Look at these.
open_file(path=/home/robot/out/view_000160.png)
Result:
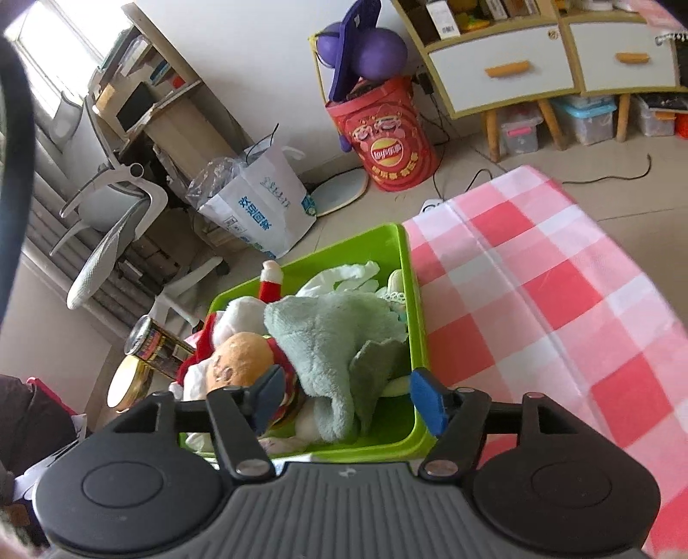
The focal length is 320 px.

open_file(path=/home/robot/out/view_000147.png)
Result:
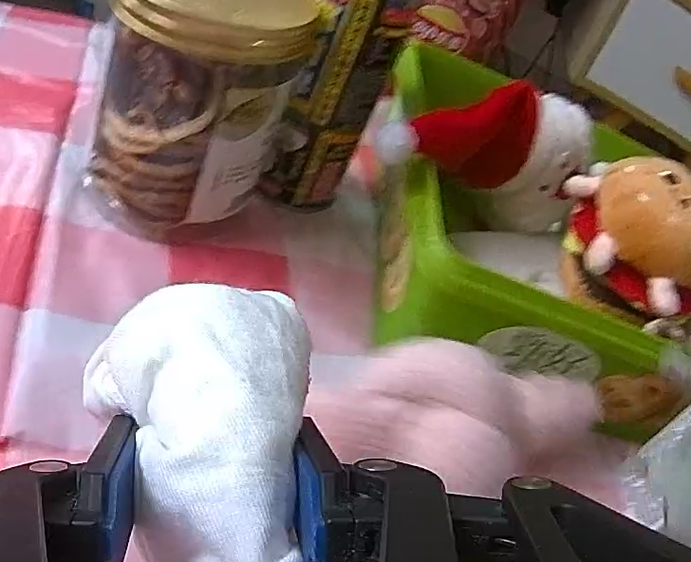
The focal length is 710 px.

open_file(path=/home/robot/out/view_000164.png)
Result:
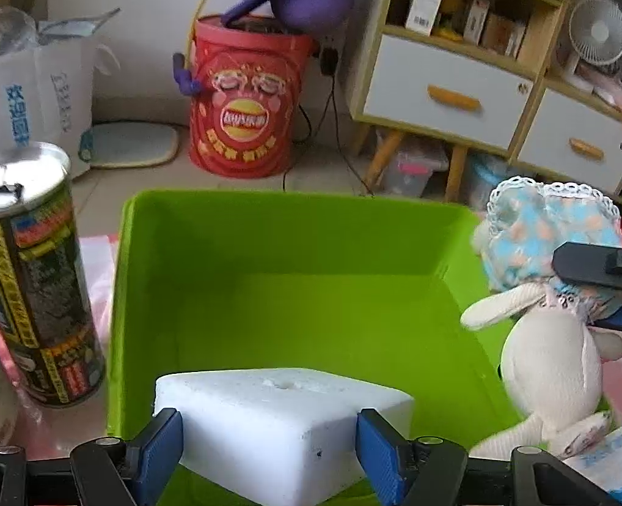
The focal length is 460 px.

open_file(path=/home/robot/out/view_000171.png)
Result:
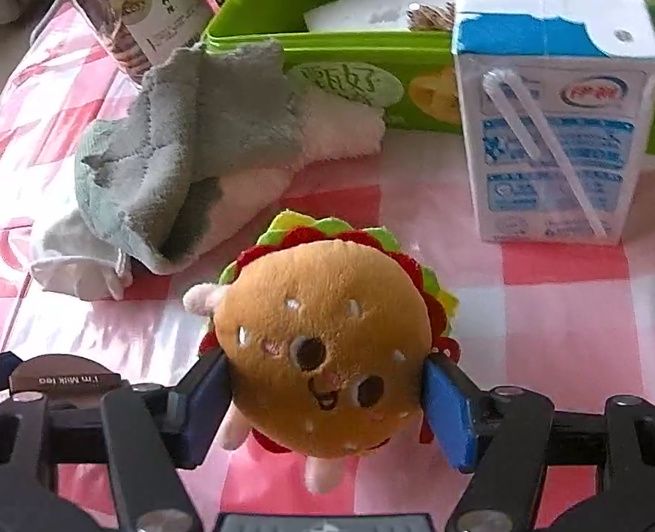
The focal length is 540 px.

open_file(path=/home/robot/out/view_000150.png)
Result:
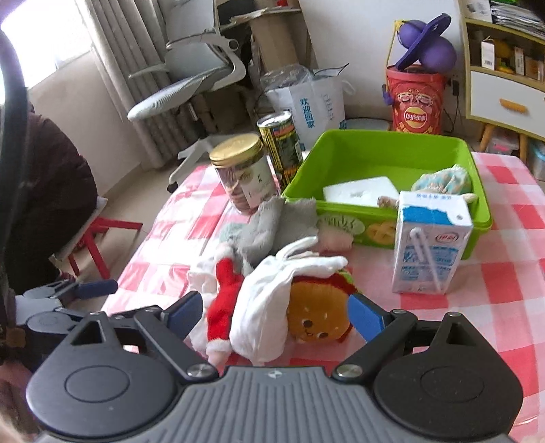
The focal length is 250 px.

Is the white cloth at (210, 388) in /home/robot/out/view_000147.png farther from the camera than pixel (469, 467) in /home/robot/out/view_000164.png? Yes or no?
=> yes
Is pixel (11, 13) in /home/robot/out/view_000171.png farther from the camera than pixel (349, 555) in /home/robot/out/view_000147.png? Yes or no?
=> yes
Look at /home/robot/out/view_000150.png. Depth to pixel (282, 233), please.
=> ~0.248 meters
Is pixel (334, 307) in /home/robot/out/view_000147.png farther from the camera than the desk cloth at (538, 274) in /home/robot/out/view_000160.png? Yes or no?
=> yes
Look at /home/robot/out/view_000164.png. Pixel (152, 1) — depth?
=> ~0.962 meters
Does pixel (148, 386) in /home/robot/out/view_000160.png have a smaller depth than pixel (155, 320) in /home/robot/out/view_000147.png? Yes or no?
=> no
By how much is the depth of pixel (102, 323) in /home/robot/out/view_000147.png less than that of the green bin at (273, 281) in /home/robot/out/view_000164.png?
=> 0.059 meters
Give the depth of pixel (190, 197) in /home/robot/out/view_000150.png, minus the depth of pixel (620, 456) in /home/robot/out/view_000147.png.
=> 0.188 meters
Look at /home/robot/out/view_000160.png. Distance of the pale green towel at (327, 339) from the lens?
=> ~0.199 meters
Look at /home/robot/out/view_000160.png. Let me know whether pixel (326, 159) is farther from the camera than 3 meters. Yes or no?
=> no
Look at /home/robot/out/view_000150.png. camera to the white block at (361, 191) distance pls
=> ~0.319 meters
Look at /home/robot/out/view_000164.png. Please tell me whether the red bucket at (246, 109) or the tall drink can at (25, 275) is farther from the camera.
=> the red bucket
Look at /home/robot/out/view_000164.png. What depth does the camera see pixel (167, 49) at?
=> ~1.044 meters
